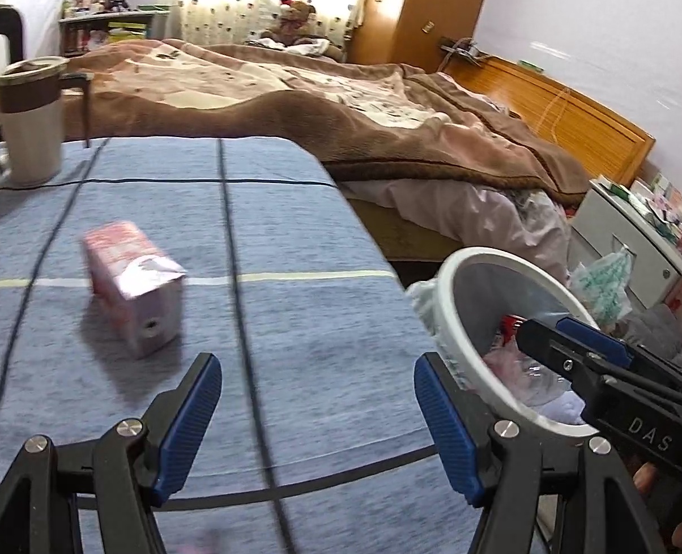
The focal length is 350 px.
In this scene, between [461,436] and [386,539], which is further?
[386,539]

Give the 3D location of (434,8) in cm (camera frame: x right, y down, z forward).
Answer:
(61.7, -164.3, 162.5)

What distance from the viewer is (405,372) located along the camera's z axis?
23.0 centimetres

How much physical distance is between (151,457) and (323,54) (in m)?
2.638

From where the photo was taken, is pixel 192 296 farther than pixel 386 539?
Yes

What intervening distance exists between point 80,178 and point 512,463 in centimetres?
42.2

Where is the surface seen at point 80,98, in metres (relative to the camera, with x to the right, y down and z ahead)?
(-0.493, -0.341, 0.462)

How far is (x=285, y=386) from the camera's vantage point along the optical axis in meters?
0.198

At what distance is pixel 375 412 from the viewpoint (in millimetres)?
201

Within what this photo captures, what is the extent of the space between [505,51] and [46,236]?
222.9 centimetres

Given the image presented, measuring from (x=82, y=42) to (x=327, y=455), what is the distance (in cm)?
270.2

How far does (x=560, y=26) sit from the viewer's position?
1.180 meters

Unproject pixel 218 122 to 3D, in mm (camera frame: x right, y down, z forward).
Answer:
(-211, -271, 542)

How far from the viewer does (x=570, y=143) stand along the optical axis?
1.175 metres

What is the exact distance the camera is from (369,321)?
25.4 centimetres

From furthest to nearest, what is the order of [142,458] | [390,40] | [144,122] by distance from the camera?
[390,40], [144,122], [142,458]

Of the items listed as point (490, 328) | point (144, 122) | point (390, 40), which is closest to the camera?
point (490, 328)

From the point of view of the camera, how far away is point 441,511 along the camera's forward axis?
0.517ft

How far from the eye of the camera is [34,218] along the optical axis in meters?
0.230

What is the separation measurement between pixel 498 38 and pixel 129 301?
231.6 centimetres

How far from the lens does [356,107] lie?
0.980m

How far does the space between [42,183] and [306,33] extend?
8.207 feet

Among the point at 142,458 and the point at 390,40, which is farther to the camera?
the point at 390,40
